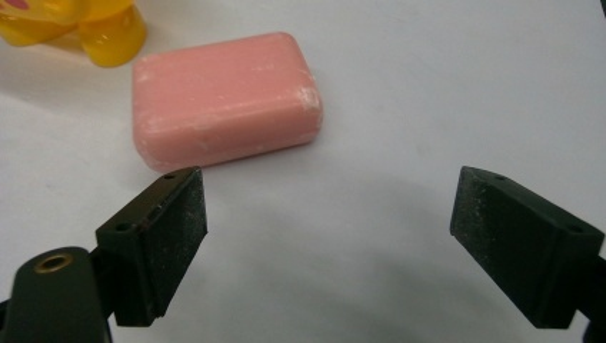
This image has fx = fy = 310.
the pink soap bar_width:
2.9 inches
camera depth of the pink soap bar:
4.9 inches
